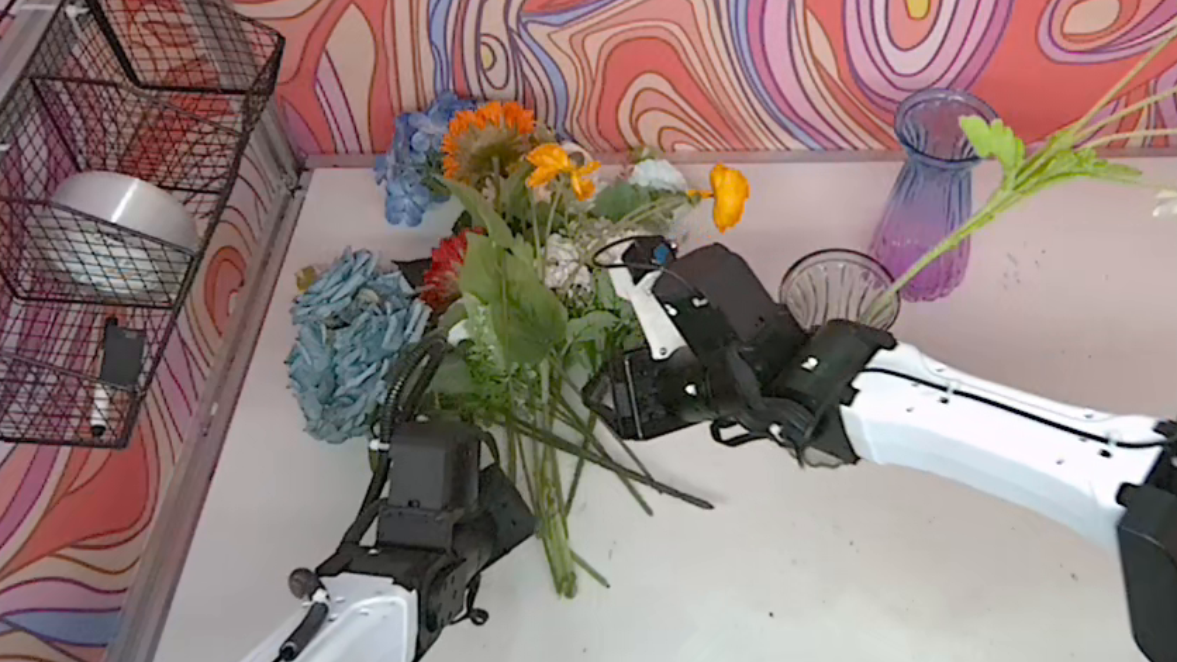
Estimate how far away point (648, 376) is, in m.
0.764
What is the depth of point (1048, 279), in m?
1.138
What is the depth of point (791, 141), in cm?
127.9
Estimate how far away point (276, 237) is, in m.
1.217
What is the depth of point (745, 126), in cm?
125.8
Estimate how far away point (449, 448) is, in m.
0.712
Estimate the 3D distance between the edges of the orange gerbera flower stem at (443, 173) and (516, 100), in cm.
10.2
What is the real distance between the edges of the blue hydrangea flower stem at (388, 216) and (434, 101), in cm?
13.4
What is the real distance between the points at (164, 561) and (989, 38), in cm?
100.2
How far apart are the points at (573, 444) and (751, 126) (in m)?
0.483
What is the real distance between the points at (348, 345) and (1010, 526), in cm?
61.1
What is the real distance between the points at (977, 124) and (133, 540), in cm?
84.1
